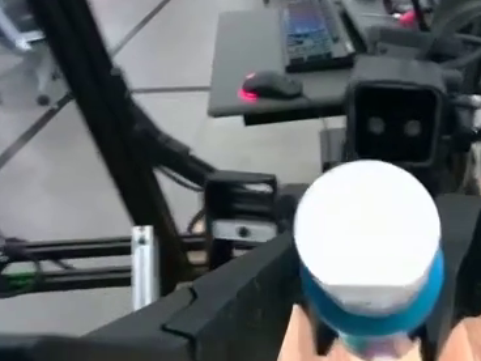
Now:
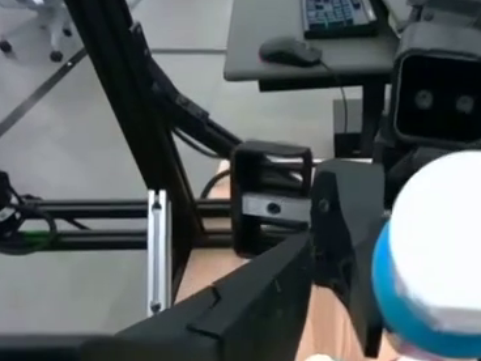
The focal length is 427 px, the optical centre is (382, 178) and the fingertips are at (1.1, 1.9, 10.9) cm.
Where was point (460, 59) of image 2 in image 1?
[403, 88]
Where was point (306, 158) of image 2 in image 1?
[273, 185]
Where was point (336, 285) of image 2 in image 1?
[302, 301]
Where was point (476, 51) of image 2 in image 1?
[417, 80]
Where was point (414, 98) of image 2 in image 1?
[368, 125]
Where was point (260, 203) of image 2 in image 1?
[232, 228]
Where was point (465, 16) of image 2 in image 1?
[413, 48]
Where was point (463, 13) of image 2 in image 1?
[410, 46]
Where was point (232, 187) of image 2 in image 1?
[206, 216]
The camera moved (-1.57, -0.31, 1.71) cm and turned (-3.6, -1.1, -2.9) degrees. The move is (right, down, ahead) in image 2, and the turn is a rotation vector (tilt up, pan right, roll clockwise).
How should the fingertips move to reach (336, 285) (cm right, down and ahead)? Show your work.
In image 1: (302, 301)
Lens distortion: small
Without the rotation = (302, 301) rotated by (3.6, 1.1, 2.9) degrees = (306, 268)
Disparity in x = 306 - 336 = -30 px
Pixels from centre = 306 - 382 = -76 px
Depth = (focal length × move right - pixels from centre × move ahead) / disparity = (427 × (-1.57) - (-76) × 1.71) / (-30) = (-670.39 - (-129.96)) / (-30) = -540.43 / (-30) = 18.0 cm
Right of the camera = (x - centre x) × depth / focal length = (336 - 382) × 18.0 / 427 = -1.9 cm
Down from the camera = (y - centre y) × depth / focal length = (285 - 178) × 18.0 / 427 = 4.5 cm
Offset = (right, down, depth) - fingertips = (-1.9, 4.5, 18.0) - (1.1, 1.9, 10.9) = (-3.0, 2.6, 7.1) cm
Between the fingers? no
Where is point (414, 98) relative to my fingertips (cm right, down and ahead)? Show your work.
In image 1: (368, 125)
Lens distortion: small
Without the rotation = (368, 125) rotated by (3.6, 1.1, 2.9) degrees = (380, 97)
Disparity in x = 380 - 414 = -34 px
Pixels from centre = 380 - 382 = -2 px
Depth = (focal length × move right - pixels from centre × move ahead) / disparity = (427 × (-1.57) - (-2) × 1.71) / (-34) = (-670.39 - (-3.42)) / (-34) = -666.97 / (-34) = 19.6 cm
Right of the camera = (x - centre x) × depth / focal length = (414 - 382) × 19.6 / 427 = 1.5 cm
Down from the camera = (y - centre y) × depth / focal length = (98 - 178) × 19.6 / 427 = -3.7 cm
Offset = (right, down, depth) - fingertips = (1.5, -3.7, 19.6) - (1.1, 1.9, 10.9) = (0.4, -5.6, 8.7) cm
Between the fingers? no
